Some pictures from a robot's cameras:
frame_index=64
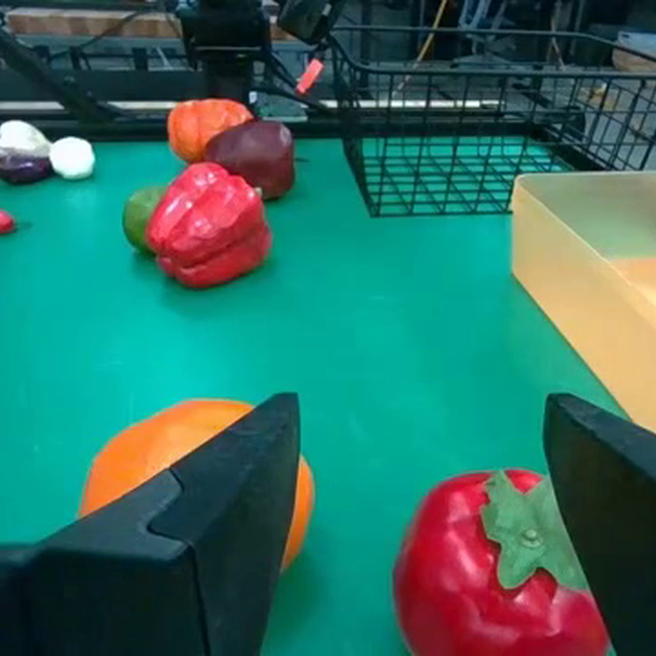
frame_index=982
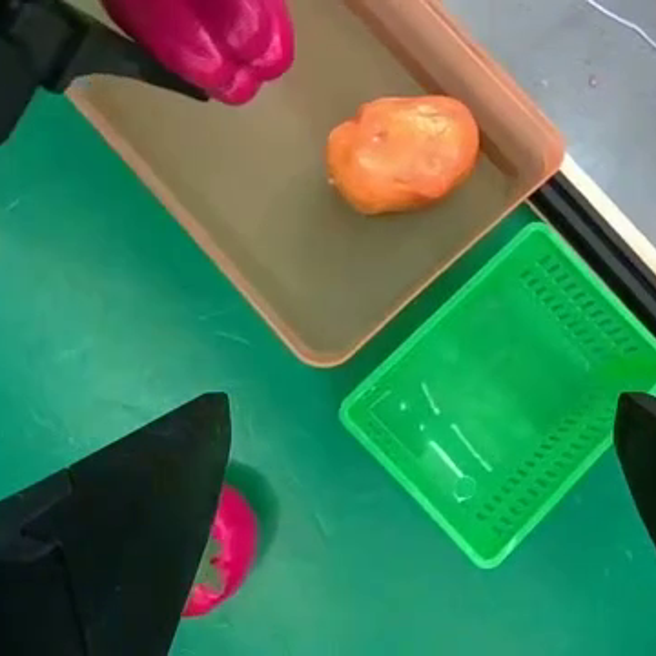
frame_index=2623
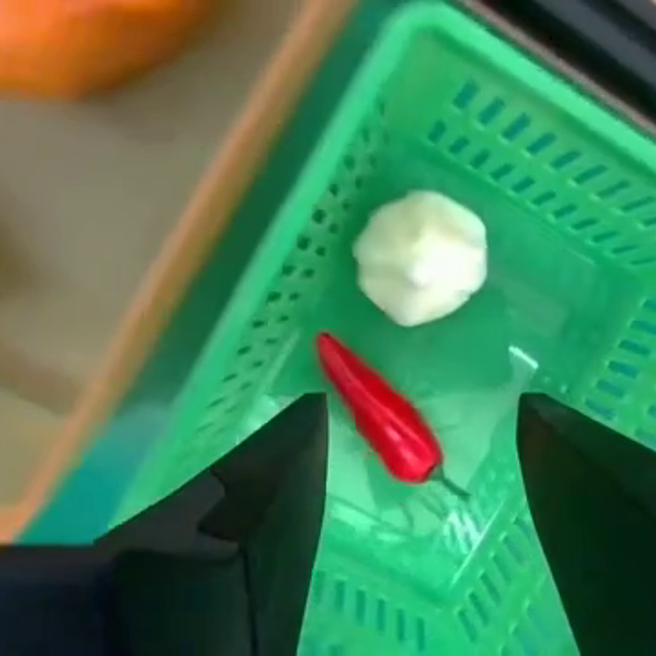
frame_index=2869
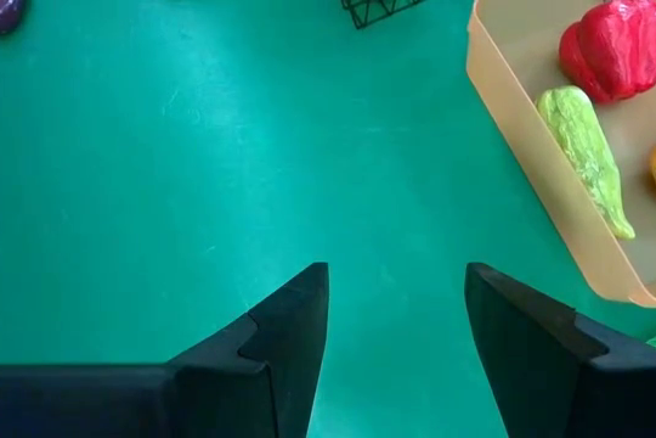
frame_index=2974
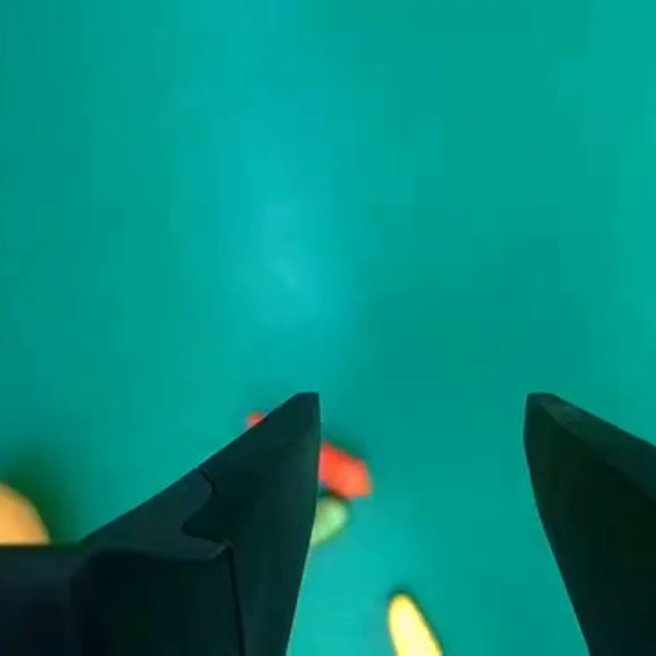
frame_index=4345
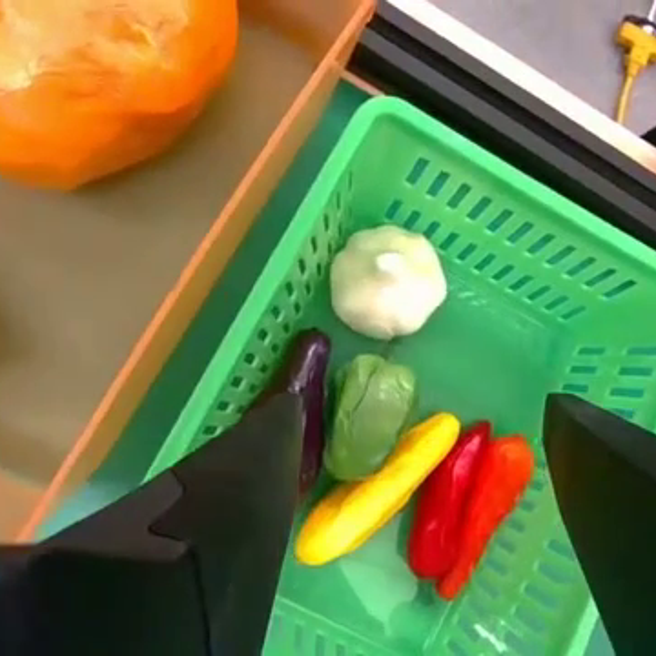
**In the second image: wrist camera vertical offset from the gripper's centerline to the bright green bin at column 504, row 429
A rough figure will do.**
Move 0.13 m down.

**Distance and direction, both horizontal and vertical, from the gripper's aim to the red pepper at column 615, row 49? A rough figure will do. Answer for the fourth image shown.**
0.17 m to the right and 0.07 m up in the gripper's own frame.

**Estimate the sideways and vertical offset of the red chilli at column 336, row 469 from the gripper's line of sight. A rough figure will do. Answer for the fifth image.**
That's 0.03 m to the left and 0.09 m down.

